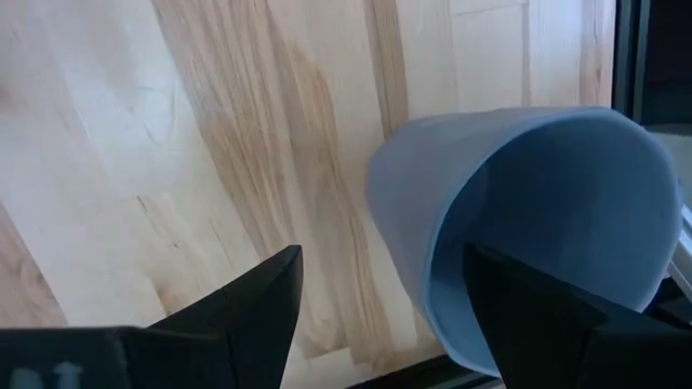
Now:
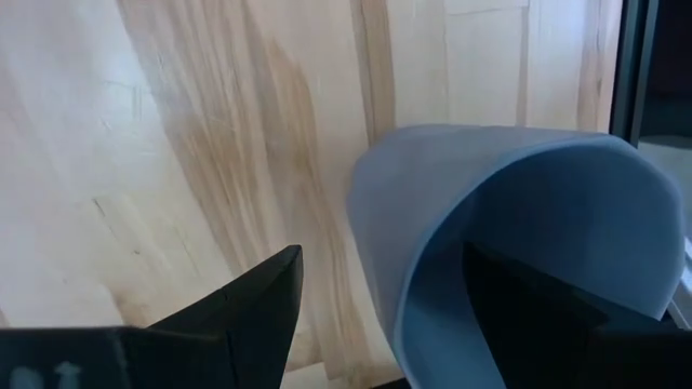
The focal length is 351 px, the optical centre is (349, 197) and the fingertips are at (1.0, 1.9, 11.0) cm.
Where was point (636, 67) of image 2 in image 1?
[633, 53]
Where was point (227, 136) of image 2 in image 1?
[255, 134]
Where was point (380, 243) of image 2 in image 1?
[400, 227]
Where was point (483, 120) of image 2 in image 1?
[490, 106]
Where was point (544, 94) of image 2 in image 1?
[547, 84]
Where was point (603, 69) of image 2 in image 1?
[602, 57]
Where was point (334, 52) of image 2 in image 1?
[350, 53]
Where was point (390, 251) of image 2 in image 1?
[410, 233]
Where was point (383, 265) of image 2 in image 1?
[405, 247]
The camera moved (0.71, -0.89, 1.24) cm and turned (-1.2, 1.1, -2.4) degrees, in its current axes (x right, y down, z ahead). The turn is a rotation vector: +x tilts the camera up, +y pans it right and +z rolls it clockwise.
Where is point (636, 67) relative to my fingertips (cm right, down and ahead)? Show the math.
Match in image 1: (633, 53)
Lens distortion: small
Corrected for the turn = (633, 53) rotated by (1.2, -1.1, 2.4) degrees = (630, 58)
Parallax in y = 58 - 67 = -9 px, too small to triangulate
Depth by eye ≈ 19.3 cm
Right of the camera ≈ 16.0 cm
Down from the camera ≈ -7.3 cm
From the fingertips = (right, down, depth) - fingertips = (16.0, -7.3, 19.3) - (1.0, 1.9, 11.0) = (15.0, -9.2, 8.3) cm
If I closed now, would that point be between the fingertips? no
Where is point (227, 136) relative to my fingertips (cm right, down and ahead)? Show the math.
Match in image 1: (255, 134)
Lens distortion: small
Corrected for the turn = (255, 134) rotated by (1.2, -1.1, 2.4) degrees = (250, 122)
Parallax in x = 250 - 227 = 23 px
Pixels from centre = 250 - 349 = -99 px
Depth = (focal length · move right - pixels from centre · move ahead) / parallax = (351 · 0.71 - (-99) · 1.24) / 23 = (249.21 - (-122.76)) / 23 = 371.97 / 23 = 16.2 cm
Right of the camera = (x - centre x) · depth / focal length = (227 - 349) · 16.2 / 351 = -5.6 cm
Down from the camera = (y - centre y) · depth / focal length = (136 - 197) · 16.2 / 351 = -2.8 cm
From the fingertips = (right, down, depth) - fingertips = (-5.6, -2.8, 16.2) - (1.0, 1.9, 11.0) = (-6.6, -4.7, 5.2) cm
If I closed now, would that point be between the fingertips? no
